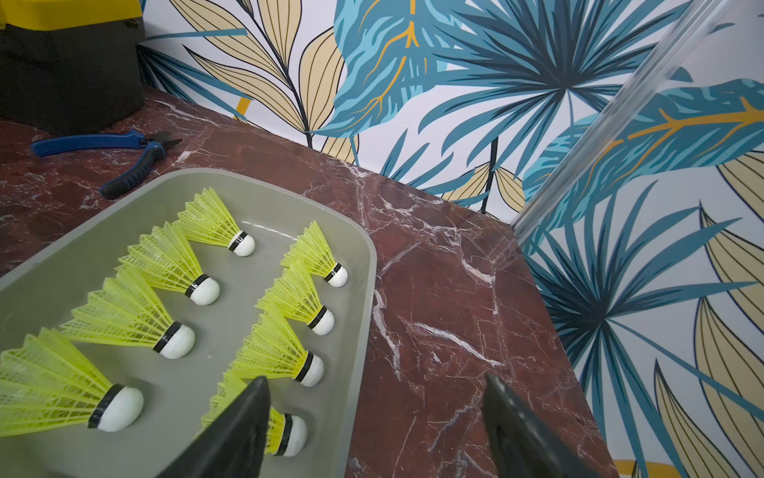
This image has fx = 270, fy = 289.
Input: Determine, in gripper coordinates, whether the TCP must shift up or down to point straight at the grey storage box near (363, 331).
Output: down
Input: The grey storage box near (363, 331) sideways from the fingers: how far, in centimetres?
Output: left: 1.3 cm
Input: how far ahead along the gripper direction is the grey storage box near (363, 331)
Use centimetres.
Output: roughly 12.3 cm
